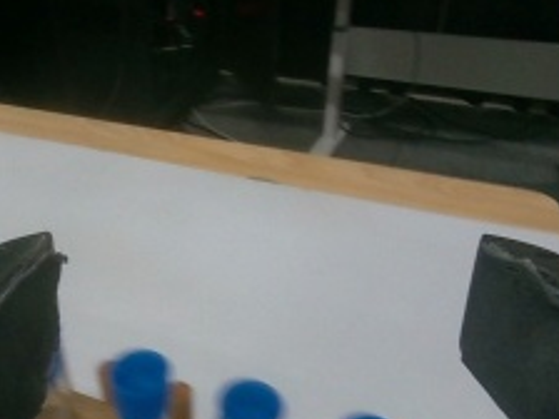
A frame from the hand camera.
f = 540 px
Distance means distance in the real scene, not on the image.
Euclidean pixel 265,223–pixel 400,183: 16 centimetres
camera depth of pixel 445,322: 34 centimetres
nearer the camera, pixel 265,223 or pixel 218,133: pixel 265,223
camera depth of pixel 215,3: 213 centimetres
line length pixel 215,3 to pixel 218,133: 55 centimetres
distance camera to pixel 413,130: 201 centimetres
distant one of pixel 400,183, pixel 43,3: pixel 43,3
